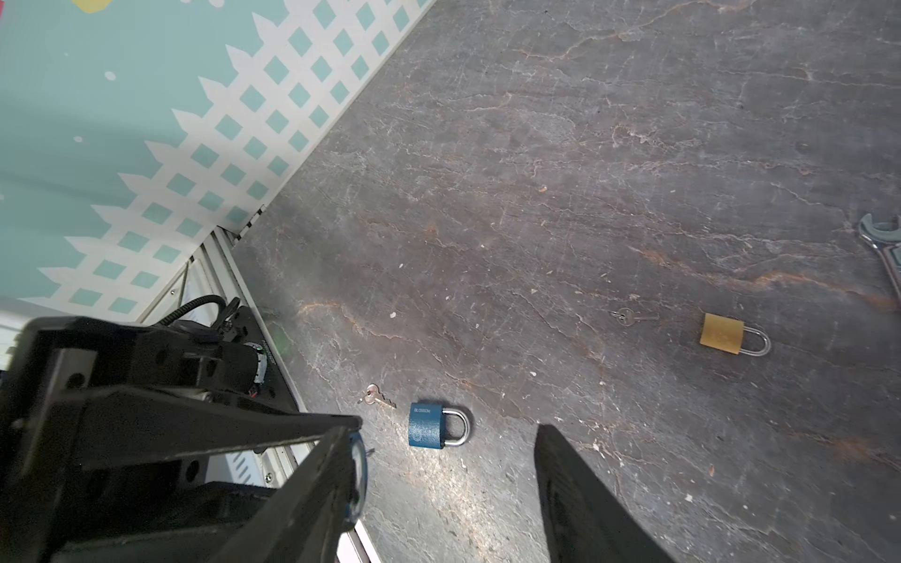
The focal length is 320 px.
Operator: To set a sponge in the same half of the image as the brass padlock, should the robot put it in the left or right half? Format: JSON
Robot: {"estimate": "right"}
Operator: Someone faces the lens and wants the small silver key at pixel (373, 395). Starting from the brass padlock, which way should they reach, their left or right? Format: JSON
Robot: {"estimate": "right"}
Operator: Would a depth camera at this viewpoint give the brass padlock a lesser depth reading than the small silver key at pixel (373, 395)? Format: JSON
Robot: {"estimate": "yes"}
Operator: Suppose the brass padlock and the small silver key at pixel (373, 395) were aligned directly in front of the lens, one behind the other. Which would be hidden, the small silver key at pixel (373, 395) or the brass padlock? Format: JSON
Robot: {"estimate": "the small silver key"}
